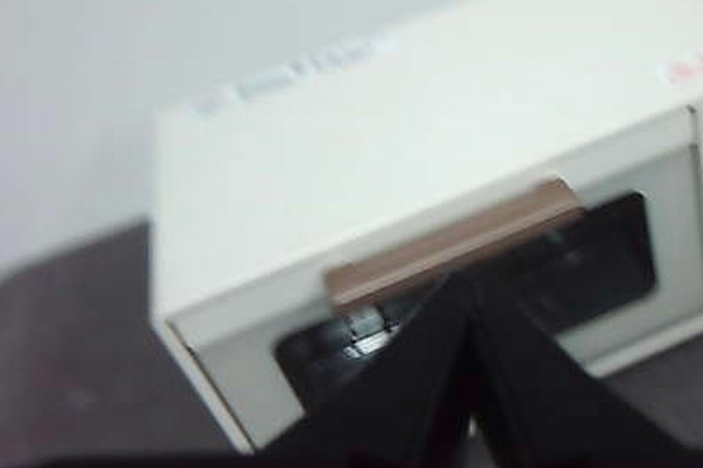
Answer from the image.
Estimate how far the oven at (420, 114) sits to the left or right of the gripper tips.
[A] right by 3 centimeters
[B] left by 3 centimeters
B

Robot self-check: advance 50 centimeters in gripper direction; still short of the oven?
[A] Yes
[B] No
B

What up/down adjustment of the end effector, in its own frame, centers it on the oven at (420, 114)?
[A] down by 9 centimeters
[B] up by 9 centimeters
A

